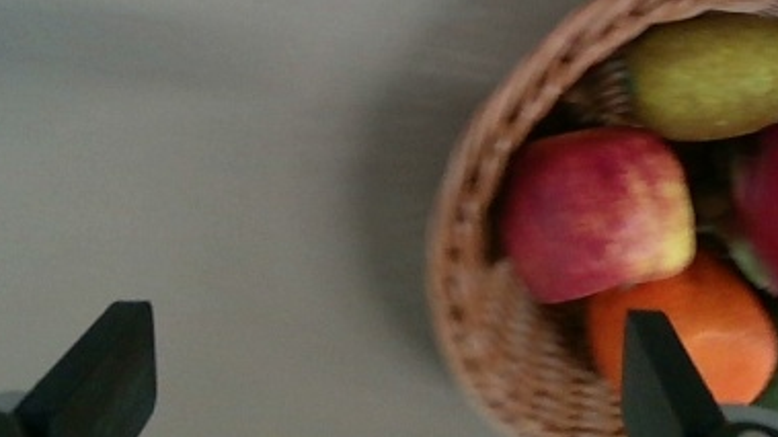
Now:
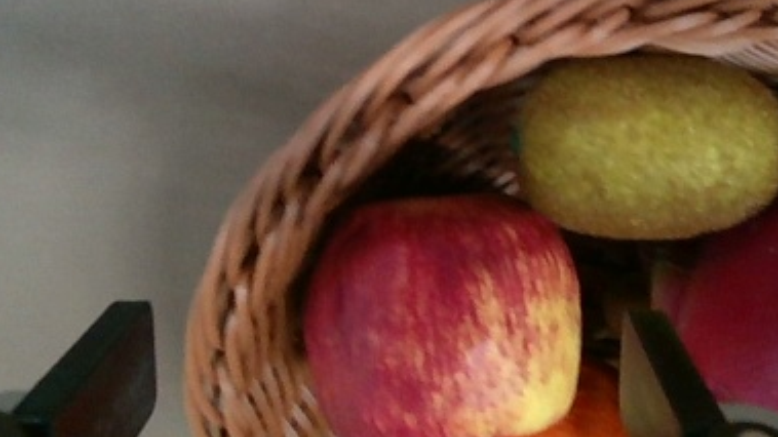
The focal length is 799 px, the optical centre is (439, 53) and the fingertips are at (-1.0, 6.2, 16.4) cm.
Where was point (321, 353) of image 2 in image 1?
[525, 238]
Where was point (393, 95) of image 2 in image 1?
[561, 58]
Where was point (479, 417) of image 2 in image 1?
[641, 258]
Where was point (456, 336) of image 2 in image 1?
[618, 207]
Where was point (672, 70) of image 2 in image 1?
[729, 22]
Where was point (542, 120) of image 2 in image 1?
[650, 65]
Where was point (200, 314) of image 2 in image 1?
[442, 222]
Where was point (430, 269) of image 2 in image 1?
[593, 169]
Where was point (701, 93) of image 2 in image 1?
[752, 34]
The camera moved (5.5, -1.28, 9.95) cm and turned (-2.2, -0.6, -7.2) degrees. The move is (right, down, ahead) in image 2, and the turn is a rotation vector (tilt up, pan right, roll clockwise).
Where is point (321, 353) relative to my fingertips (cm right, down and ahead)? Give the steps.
Match in image 1: (525, 238)
Lens distortion: small
Without the rotation = (525, 238) rotated by (2.2, 0.6, 7.2) degrees = (511, 216)
Shift in x = 511 - 321 = 190 px
Pixels from centre = 511 - 439 = 72 px
Depth = (focal length * move right - pixels from centre * move ahead) / shift = (799 * 5.5 - 72 * 9.95) / 190 = (4394.5 - 716.4) / 190 = 3678.1 / 190 = 19.4 cm
Right of the camera = (x - centre x) * depth / focal length = (321 - 439) * 19.4 / 799 = -2.9 cm
Down from the camera = (y - centre y) * depth / focal length = (353 - 53) * 19.4 / 799 = 7.3 cm
Offset = (right, down, depth) - fingertips = (-2.9, 7.3, 19.4) - (-1.0, 6.2, 16.4) = (-1.9, 1.1, 3.0) cm
If I closed now, would that point be between the fingertips? no
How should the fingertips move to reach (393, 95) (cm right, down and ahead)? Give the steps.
Match in image 1: (561, 58)
Lens distortion: small
Without the rotation = (561, 58) rotated by (2.2, 0.6, 7.2) degrees = (570, 43)
Shift in x = 570 - 393 = 177 px
Pixels from centre = 570 - 439 = 131 px
Depth = (focal length * move right - pixels from centre * move ahead) / shift = (799 * 5.5 - 131 * 9.95) / 177 = (4394.5 - 1303.45) / 177 = 3091.05 / 177 = 17.5 cm
Right of the camera = (x - centre x) * depth / focal length = (393 - 439) * 17.5 / 799 = -1.0 cm
Down from the camera = (y - centre y) * depth / focal length = (95 - 53) * 17.5 / 799 = 0.9 cm
Offset = (right, down, depth) - fingertips = (-1.0, 0.9, 17.5) - (-1.0, 6.2, 16.4) = (0.0, -5.3, 1.1) cm
If I closed now, would that point be between the fingertips? no
